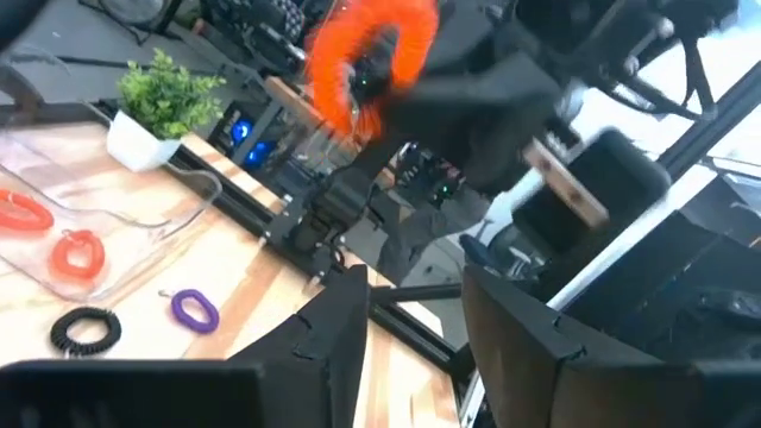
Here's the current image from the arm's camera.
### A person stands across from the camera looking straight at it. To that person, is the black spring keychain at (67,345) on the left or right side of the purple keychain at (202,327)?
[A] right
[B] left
A

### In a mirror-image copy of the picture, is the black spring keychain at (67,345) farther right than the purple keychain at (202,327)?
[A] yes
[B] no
A

